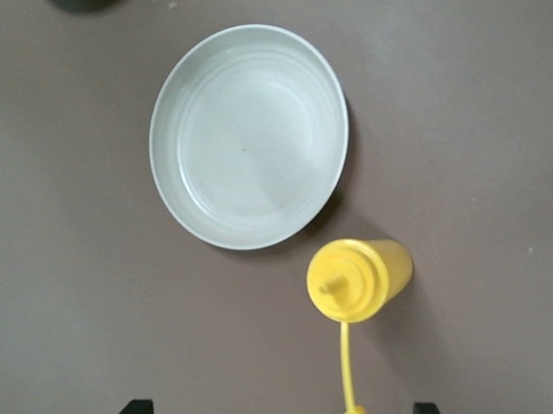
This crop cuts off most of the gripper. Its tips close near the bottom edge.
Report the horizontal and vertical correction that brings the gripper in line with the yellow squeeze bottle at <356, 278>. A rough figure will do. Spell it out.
three centimetres right, four centimetres up
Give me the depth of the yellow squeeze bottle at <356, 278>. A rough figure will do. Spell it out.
twenty-four centimetres
